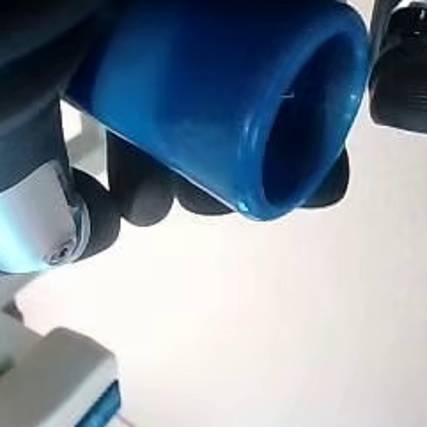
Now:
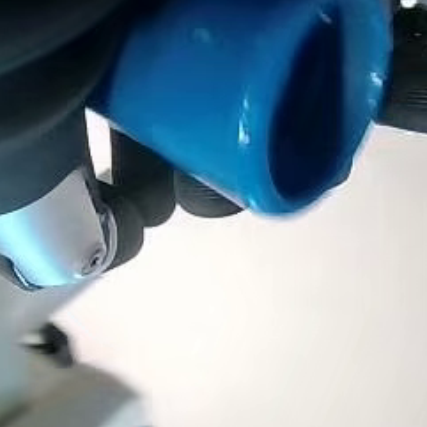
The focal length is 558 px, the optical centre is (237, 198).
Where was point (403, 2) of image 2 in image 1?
on the gripper
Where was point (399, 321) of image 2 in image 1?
[331, 287]
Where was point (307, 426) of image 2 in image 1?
[244, 374]
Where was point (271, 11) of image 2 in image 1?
moved
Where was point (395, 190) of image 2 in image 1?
hidden
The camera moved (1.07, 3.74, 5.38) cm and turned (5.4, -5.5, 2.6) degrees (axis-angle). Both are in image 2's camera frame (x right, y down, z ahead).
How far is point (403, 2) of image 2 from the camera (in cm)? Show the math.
Same point in image 1: it moves with the camera, so can't triangulate
Estimated depth ≈ 13.5 cm
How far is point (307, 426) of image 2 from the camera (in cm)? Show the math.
Same point in image 1: (244, 374)
Lens distortion: small
Corrected for the turn = (244, 374) rotated by (-5.4, 5.5, -2.6) degrees = (309, 433)
Parallax in y = 433 - 426 = 7 px, too small to triangulate
Estimated depth ≈ 91.5 cm
